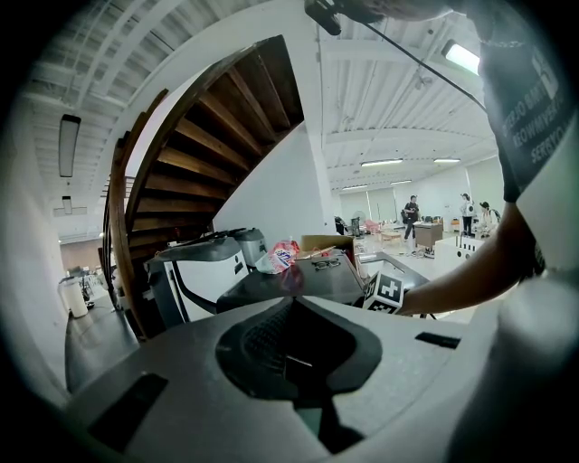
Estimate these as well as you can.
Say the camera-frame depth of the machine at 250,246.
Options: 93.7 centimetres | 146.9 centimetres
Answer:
146.9 centimetres
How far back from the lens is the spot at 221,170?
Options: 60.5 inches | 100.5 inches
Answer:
60.5 inches
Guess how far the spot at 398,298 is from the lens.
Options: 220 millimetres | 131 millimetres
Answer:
220 millimetres
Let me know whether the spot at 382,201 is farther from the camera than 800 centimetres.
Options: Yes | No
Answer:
No
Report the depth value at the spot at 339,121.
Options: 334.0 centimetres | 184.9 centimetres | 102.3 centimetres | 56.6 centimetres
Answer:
184.9 centimetres
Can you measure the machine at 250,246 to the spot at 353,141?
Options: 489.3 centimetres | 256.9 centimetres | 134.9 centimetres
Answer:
256.9 centimetres
